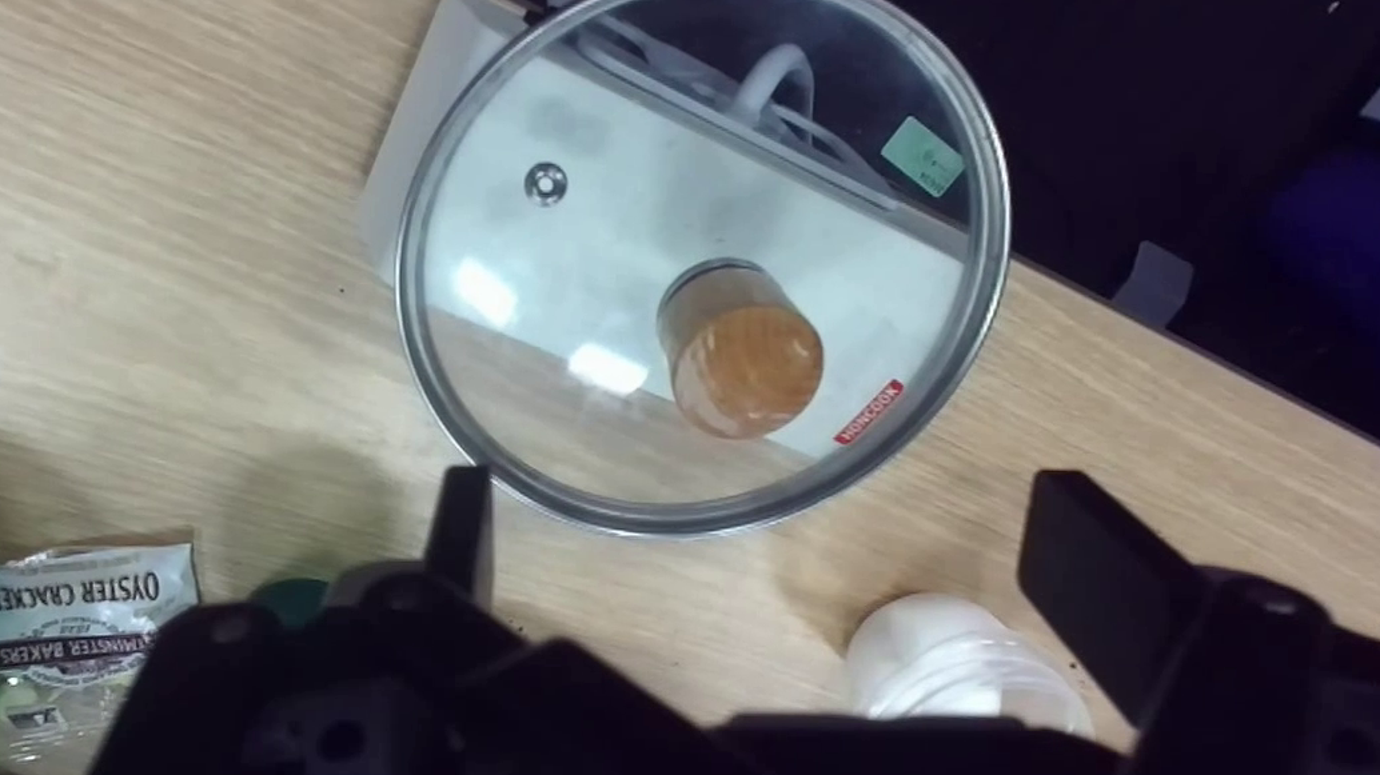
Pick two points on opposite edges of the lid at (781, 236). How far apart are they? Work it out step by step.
Real span ≈ 16.2 cm
Edges: (396, 298), (1009, 200)
Apparent span = sqrt((1009 - 396)^2 + (298 - 200)^2) = 621 px
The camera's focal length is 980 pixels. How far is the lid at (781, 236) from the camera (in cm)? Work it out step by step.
Distance from the camera = focal length * real span / apparent span = 980 * 16.2 / 621 = 25.6 cm
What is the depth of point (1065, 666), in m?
0.459
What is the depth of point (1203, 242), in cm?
124.1
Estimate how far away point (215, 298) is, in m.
0.338
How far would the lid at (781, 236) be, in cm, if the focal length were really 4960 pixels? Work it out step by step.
Distance from the camera = focal length * real span / apparent span = 4960 * 16.2 / 621 = 129.4 cm
